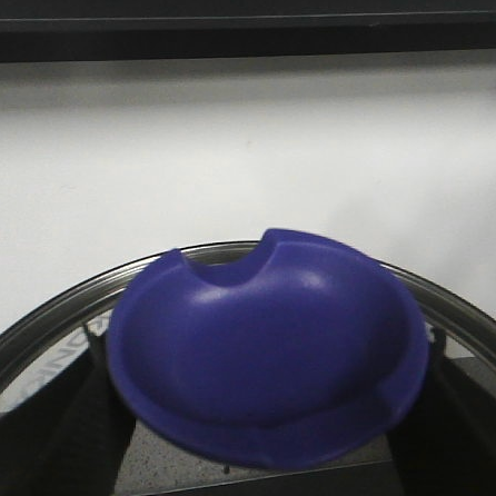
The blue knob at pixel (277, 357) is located 0.4 inches from the end effector's fingertips.
